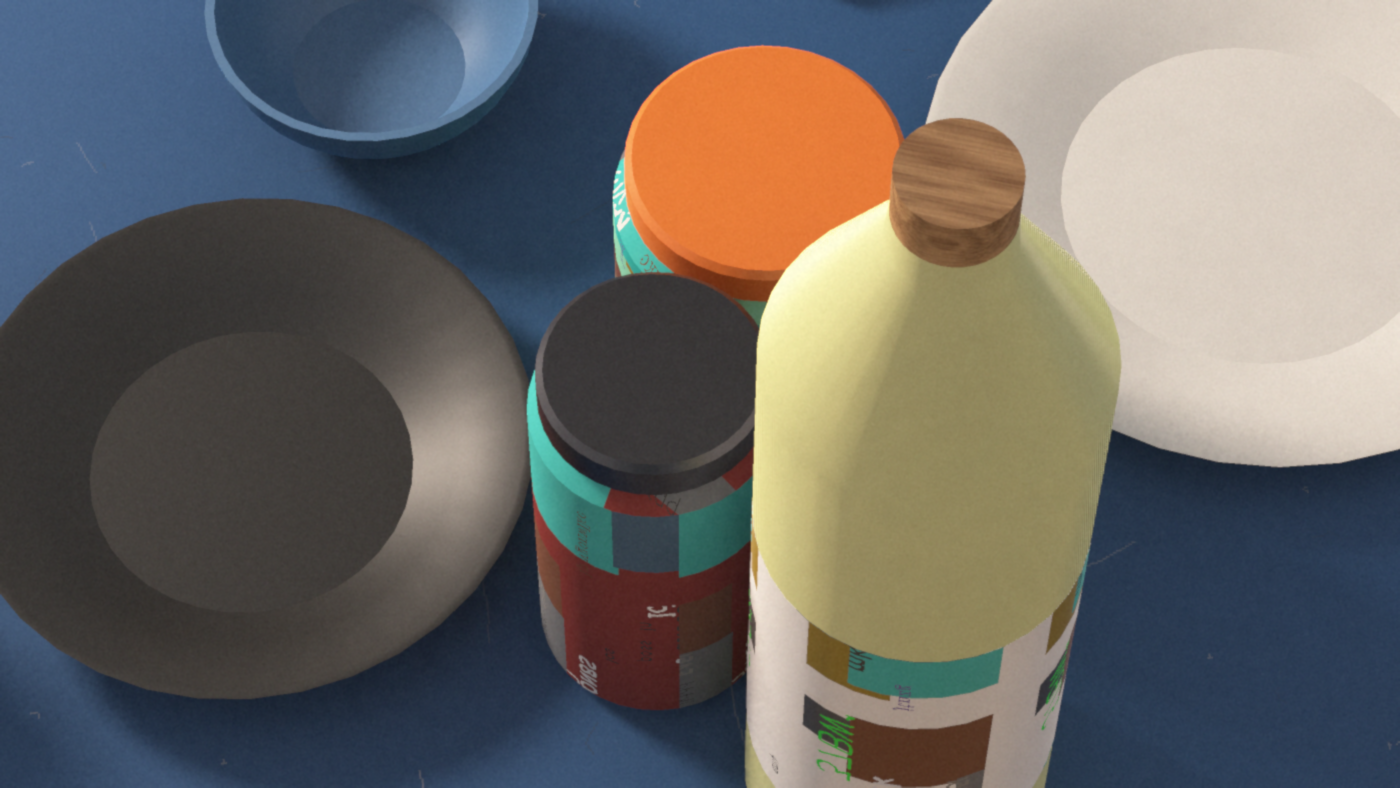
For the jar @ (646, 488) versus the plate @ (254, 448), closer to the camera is the jar.
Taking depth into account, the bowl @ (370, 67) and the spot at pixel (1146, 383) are 11 in apart.
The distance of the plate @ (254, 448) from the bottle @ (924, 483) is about 13 in.
